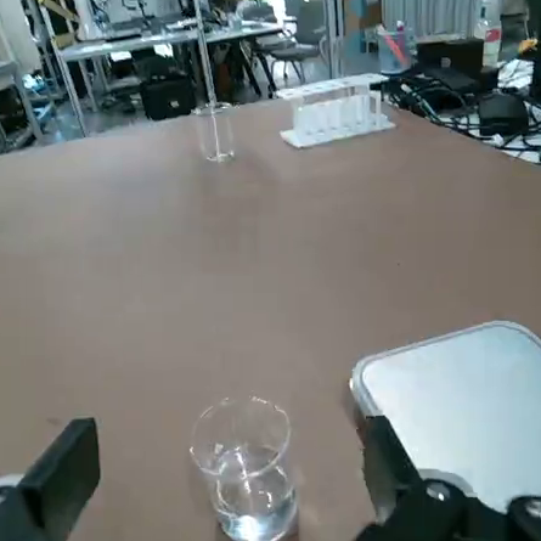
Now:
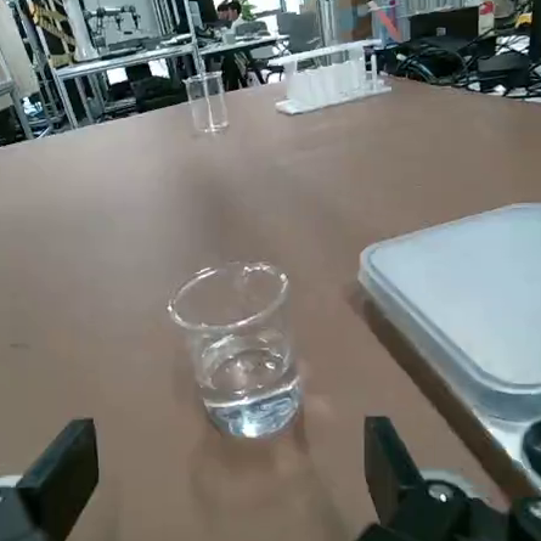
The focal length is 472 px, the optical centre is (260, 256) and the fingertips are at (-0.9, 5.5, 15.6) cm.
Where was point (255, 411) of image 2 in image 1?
[259, 523]
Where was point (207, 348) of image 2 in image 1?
[218, 463]
